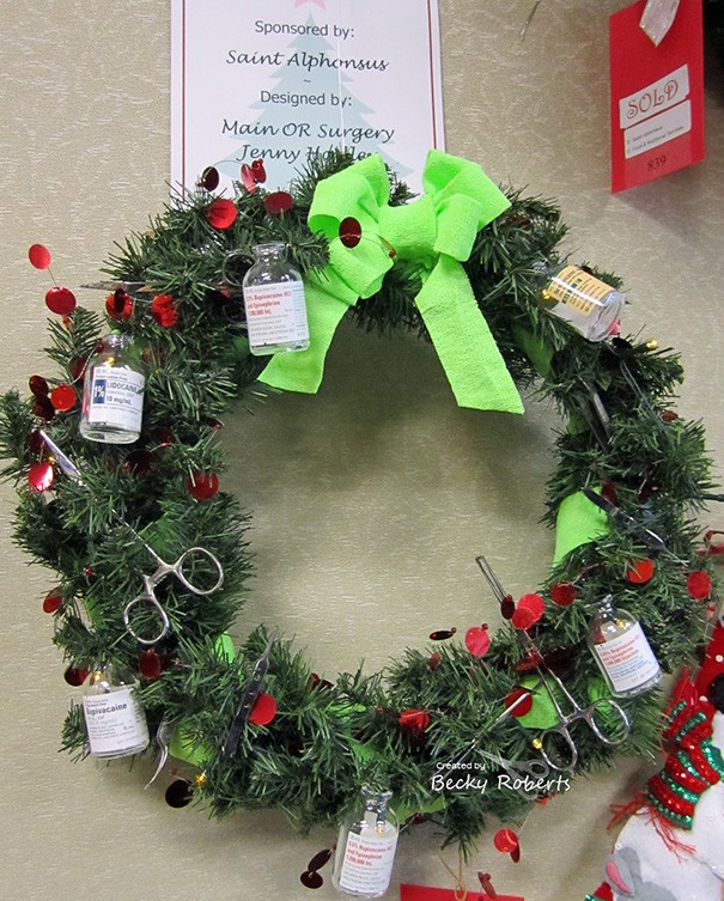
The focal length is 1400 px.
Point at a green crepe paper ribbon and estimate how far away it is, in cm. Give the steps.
Position in the image: (430, 259)
Edge pixels: (377, 156), (458, 405)
Size in the image = √((458 − 377)² + (405 − 156)²) = 262 px
True size ≈ 18.1 cm
Distance = focal length × true size / size in the image = 1400 × 18.1 / 262 = 96.7 cm
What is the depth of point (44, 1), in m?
1.076
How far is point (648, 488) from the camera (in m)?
0.978
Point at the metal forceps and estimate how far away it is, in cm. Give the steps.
Position in the image: (576, 713)
Edge pixels: (475, 558), (609, 744)
Size in the image = √((609 − 475)² + (744 − 558)²) = 229 px
True size ≈ 15.6 cm
Distance = focal length × true size / size in the image = 1400 × 15.6 / 229 = 95.4 cm
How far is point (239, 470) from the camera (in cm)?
105.0
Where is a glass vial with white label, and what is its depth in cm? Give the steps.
Position in the image: (113, 393)
Edge pixels: (109, 443), (117, 333)
Size in the image = √((117 − 109)² + (443 − 333)²) = 110 px
True size ≈ 7.1 cm
Distance = focal length × true size / size in the image = 1400 × 7.1 / 110 = 90.4 cm
